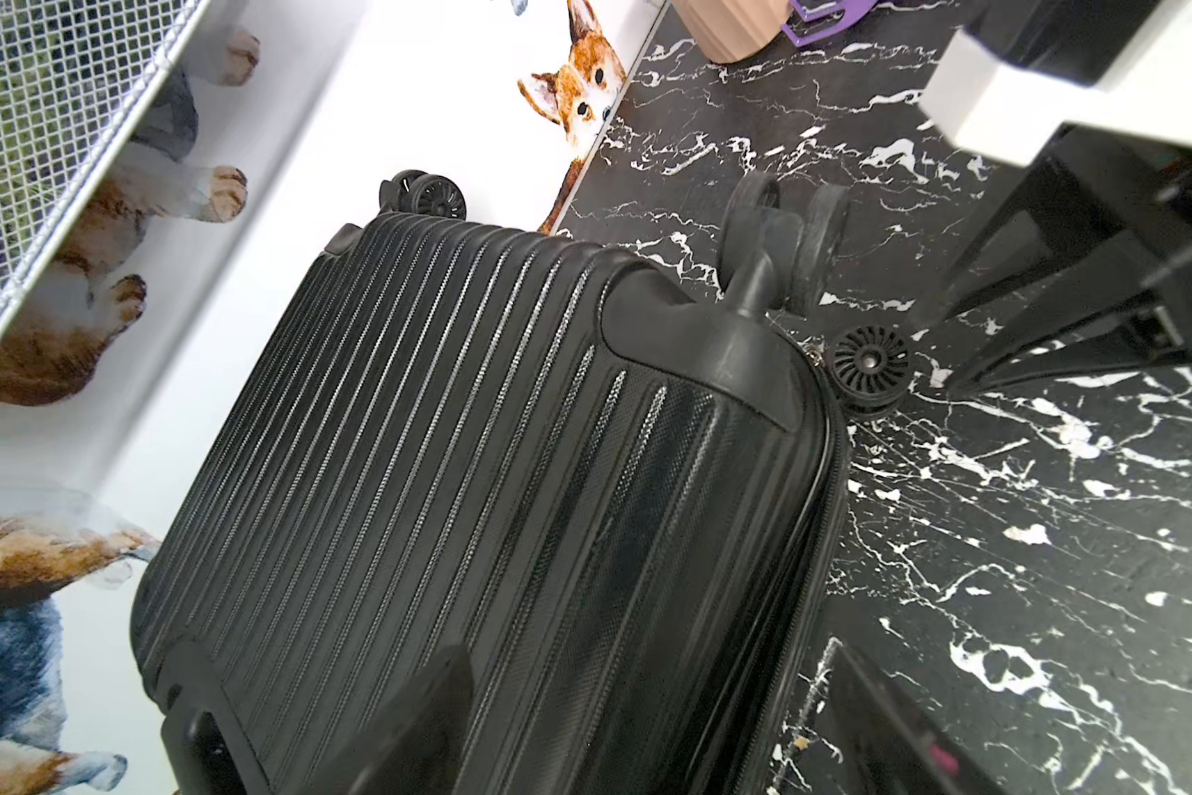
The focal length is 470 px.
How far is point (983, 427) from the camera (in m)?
0.30
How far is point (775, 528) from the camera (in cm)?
15.9
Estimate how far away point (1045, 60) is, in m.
0.12
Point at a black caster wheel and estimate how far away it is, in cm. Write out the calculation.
Location: (870, 367)
Edges: (855, 328), (889, 412)
Span in pixels = sqrt((889 - 855)^2 + (412 - 328)^2) = 91 px
True span: about 6.6 cm
Distance from the camera = focal length * true span / span in pixels = 470 * 6.6 / 91 = 34.1 cm
